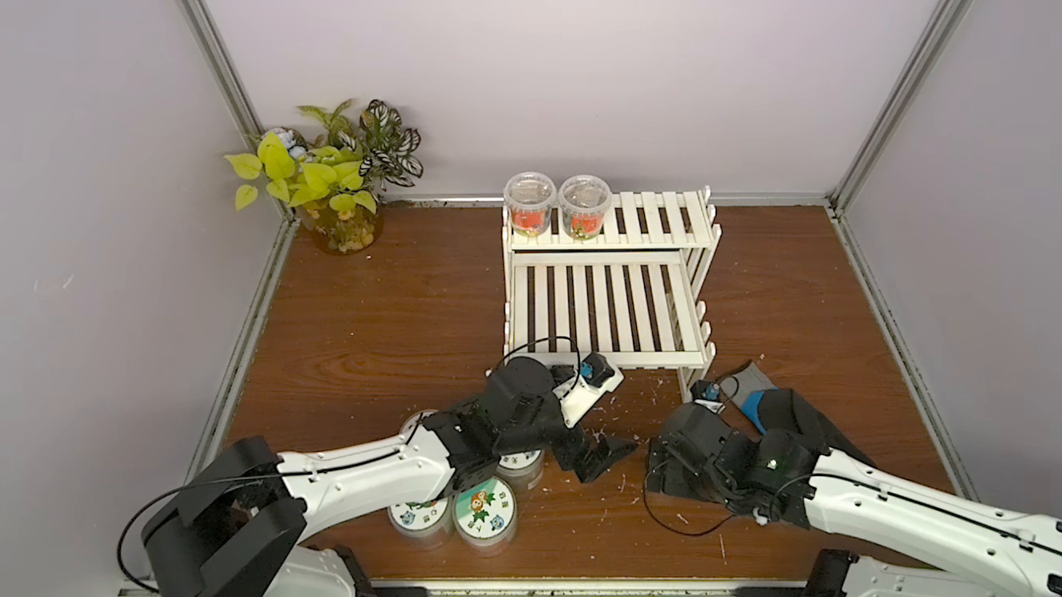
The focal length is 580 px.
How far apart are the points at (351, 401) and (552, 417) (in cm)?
40.3
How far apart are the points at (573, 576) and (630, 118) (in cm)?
77.4
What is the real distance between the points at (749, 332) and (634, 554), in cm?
44.1
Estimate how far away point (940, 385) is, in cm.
101.6
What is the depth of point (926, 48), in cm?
96.7
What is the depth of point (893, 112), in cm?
105.9
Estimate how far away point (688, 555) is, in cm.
80.6
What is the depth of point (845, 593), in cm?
63.0
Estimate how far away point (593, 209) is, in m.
0.75
